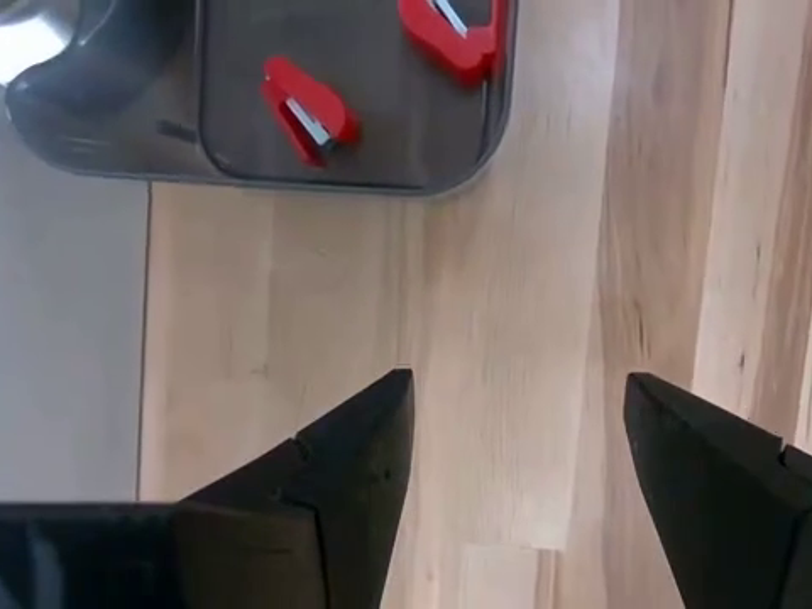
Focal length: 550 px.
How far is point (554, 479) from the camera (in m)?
0.231
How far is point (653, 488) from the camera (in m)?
0.093
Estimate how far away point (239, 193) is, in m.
0.230
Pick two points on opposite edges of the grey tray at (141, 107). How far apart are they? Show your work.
True size ≈ 16.0 cm
Opposite edges: (9, 91), (508, 98)
Size in the image = √((508 - 9)² + (98 - 91)²) = 499 px
